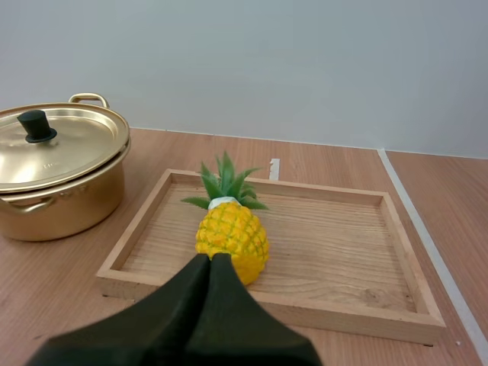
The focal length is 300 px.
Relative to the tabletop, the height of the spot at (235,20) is 7 in.
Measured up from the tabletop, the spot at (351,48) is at 6 in.
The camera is 9 in above the tabletop.
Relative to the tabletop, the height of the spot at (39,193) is 3 in.
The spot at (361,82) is 4 in above the tabletop.
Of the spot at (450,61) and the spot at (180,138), the spot at (180,138) is lower.
